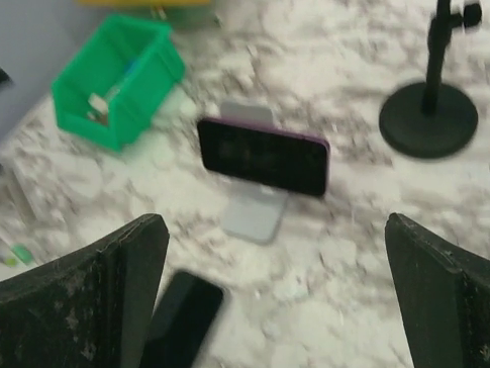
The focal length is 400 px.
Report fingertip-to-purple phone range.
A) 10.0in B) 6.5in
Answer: A)
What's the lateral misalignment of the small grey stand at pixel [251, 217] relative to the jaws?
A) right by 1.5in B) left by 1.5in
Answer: B)
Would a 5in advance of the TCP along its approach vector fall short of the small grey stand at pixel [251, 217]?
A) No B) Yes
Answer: B)
